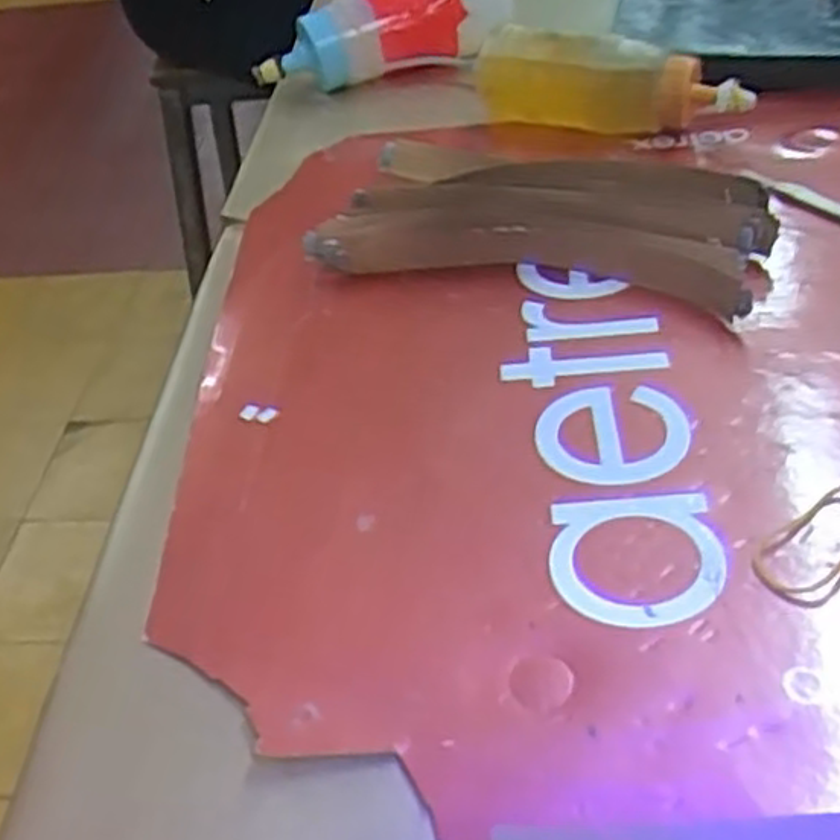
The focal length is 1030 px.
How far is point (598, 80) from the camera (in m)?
0.530
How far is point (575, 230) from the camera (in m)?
0.450
